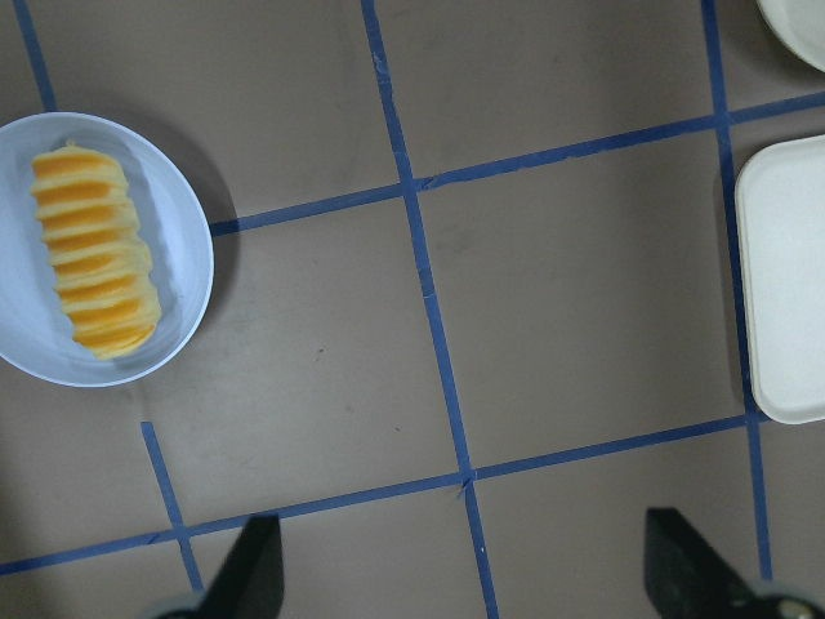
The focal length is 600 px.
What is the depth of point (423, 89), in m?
0.439
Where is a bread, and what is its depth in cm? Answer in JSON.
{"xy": [98, 257], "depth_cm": 41.5}
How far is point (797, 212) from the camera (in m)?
0.458
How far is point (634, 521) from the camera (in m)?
0.510
